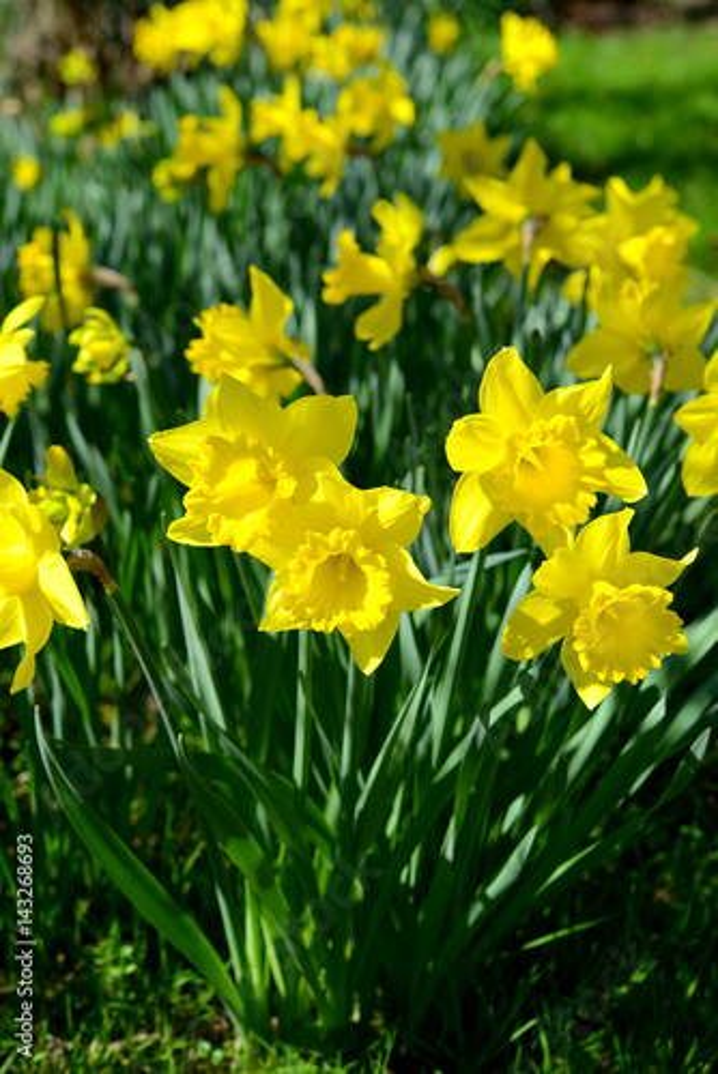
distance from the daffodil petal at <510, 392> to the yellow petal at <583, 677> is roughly 0.128m
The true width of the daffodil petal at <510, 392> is 0.026m.
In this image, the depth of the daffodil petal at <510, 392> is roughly 0.686m.
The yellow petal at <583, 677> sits 0.696m from the camera.
